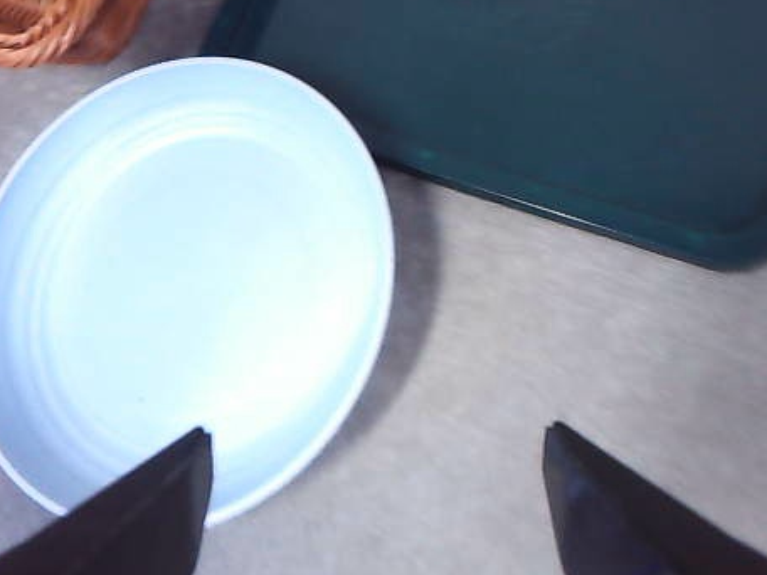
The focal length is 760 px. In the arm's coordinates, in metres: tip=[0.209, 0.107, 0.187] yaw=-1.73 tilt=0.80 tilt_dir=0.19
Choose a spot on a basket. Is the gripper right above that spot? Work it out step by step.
Basket: at (24, 7)
Going straight down, the gripper lands at: (531, 511)
Gap right in the picture ~ -0.242 m
Gap up in the picture ~ 0.252 m
Picture right, in the arm's axes = (cos(yaw), sin(yaw)) = (cos(-1.73), sin(-1.73)) = (-0.159, -0.987)
Picture up, in the arm's axes = (-sin(yaw), cos(yaw)) = (0.987, -0.159)
Move = gap right * picture right + gap up * picture up = -0.242 * (-0.159, -0.987) + 0.252 * (0.987, -0.159) = (0.287, 0.199) m
New position = tip + move = (0.209, 0.107) + (0.287, 0.199) = (0.496, 0.306) m
Distance to move = sqrt(0.287**2 + 0.199**2) = 0.349 m
Lined up (within 0.02 m)? 0.349 >= 0.02, so no
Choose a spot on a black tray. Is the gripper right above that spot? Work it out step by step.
Black tray: at (608, 49)
Going straight down, the gripper lands at: (531, 511)
Gap right in the picture ~ 0.044 m
Gap up in the picture ~ 0.176 m
Picture right, in the arm's axes = (cos(yaw), sin(yaw)) = (cos(-1.73), sin(-1.73)) = (-0.159, -0.987)
Picture up, in the arm's axes = (-sin(yaw), cos(yaw)) = (0.987, -0.159)
Move = gap right * picture right + gap up * picture up = 0.044 * (-0.159, -0.987) + 0.176 * (0.987, -0.159) = (0.167, -0.071) m
New position = tip + move = (0.209, 0.107) + (0.167, -0.071) = (0.376, 0.036) m
Distance to move = sqrt(0.167**2 + (-0.071)**2) = 0.181 m
Lined up (within 0.02 m)? 0.181 >= 0.02, so no
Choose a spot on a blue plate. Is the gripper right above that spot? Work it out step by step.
Blue plate: at (182, 261)
Going straight down, the gripper lands at: (531, 511)
Gap right in the picture ~ -0.146 m
Gap up in the picture ~ 0.106 m
Picture right, in the arm's axes = (cos(yaw), sin(yaw)) = (cos(-1.73), sin(-1.73)) = (-0.159, -0.987)
Picture up, in the arm's axes = (-sin(yaw), cos(yaw)) = (0.987, -0.159)
Move = gap right * picture right + gap up * picture up = -0.146 * (-0.159, -0.987) + 0.106 * (0.987, -0.159) = (0.128, 0.127) m
New position = tip + move = (0.209, 0.107) + (0.128, 0.127) = (0.337, 0.234) m
Distance to move = sqrt(0.128**2 + 0.127**2) = 0.180 m
Lined up (within 0.02 m)? 0.180 >= 0.02, so no
